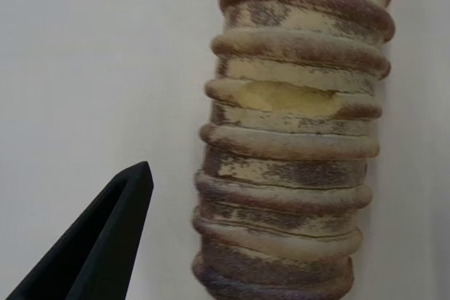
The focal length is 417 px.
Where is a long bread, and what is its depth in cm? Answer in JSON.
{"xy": [290, 148], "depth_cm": 13.6}
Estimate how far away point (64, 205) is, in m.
0.187
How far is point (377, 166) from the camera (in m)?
0.187
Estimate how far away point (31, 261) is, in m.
0.193
